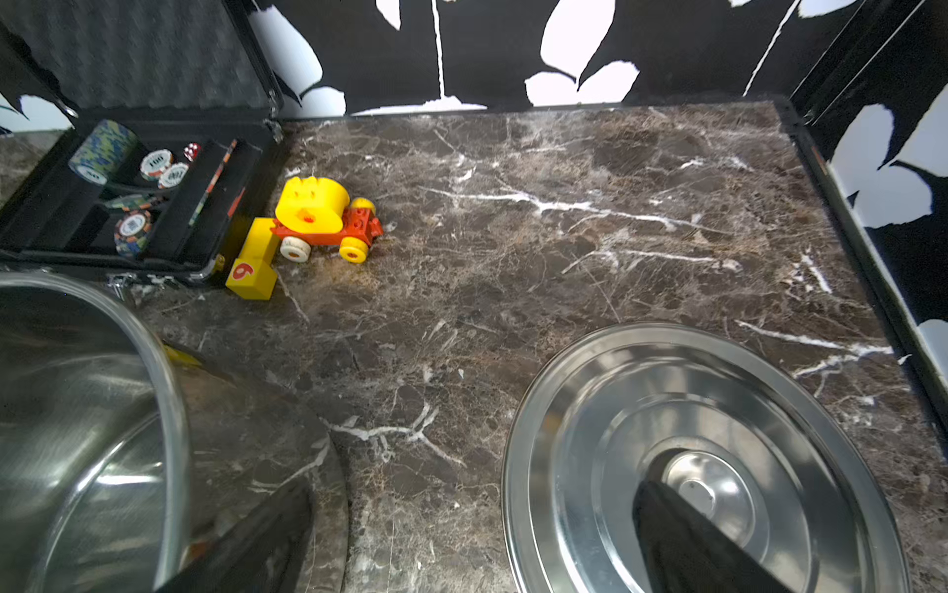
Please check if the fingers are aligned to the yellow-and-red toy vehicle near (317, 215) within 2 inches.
no
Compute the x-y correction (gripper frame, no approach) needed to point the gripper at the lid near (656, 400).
right 5.8 inches, down 3.7 inches
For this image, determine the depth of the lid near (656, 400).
10.4 inches
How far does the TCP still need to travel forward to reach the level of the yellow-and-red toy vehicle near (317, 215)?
10.0 inches
